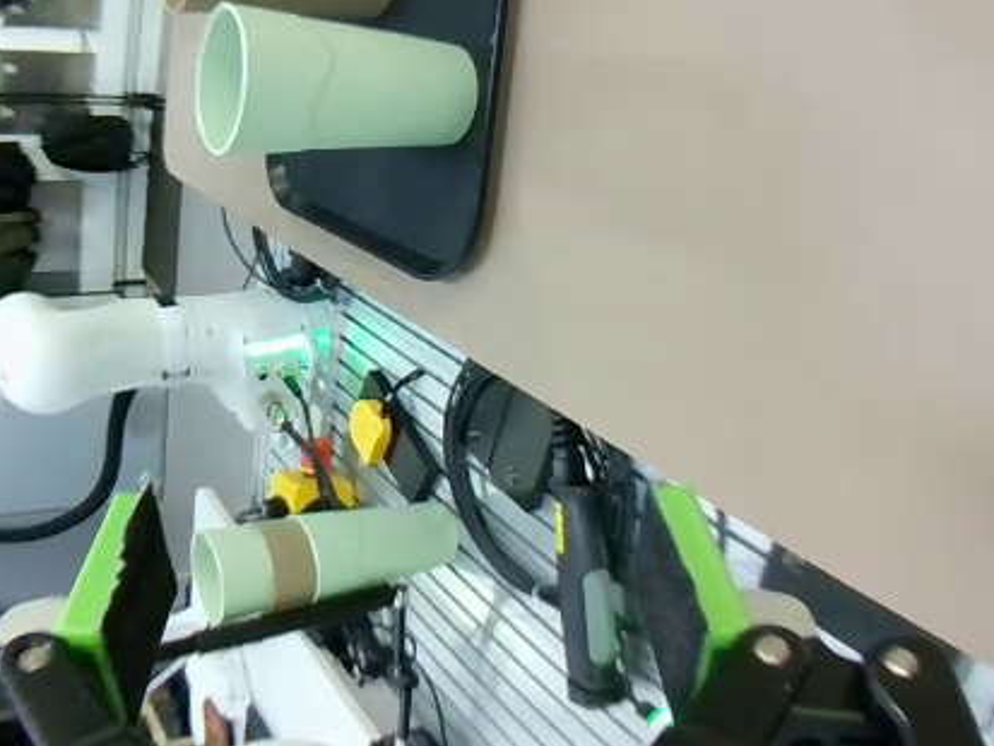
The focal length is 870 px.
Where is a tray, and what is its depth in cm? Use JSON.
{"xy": [407, 208], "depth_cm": 61.1}
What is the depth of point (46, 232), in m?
4.443
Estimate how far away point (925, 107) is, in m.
0.283
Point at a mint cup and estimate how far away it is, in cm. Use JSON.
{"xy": [290, 83], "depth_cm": 45.9}
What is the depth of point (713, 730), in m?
0.080
